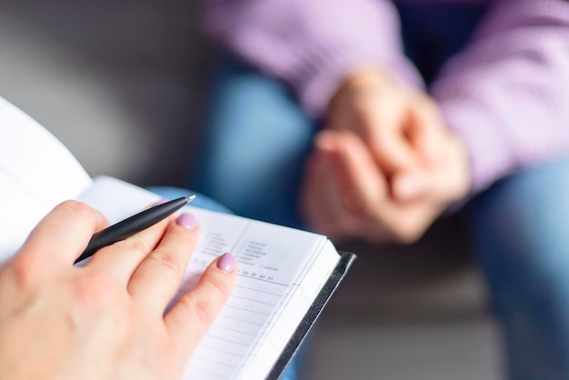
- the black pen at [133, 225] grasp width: 9 millimetres.
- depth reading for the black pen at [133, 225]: 487 millimetres.
